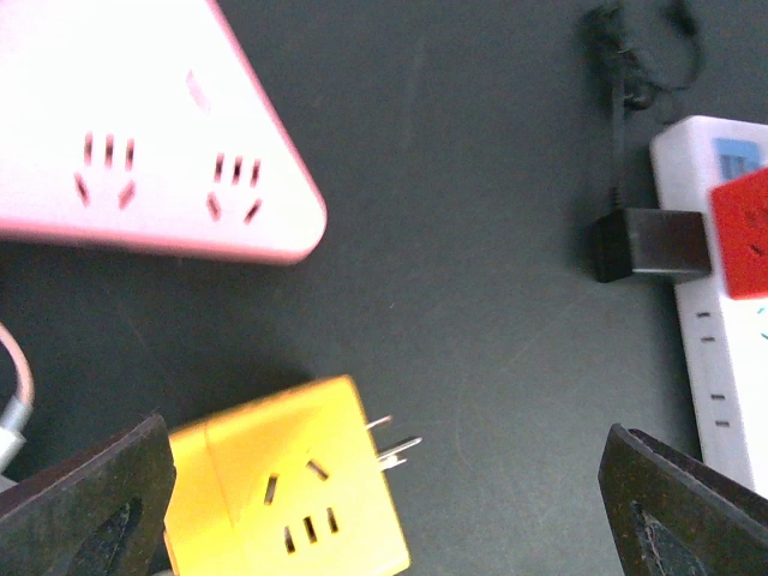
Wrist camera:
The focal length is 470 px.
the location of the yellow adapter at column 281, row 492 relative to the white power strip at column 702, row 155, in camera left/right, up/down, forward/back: 0.20 m left, 0.13 m down and 0.12 m back
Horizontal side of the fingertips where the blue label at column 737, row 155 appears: right
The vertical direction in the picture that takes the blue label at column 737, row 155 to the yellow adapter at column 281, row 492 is down.
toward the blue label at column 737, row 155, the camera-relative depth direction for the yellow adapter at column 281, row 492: farther
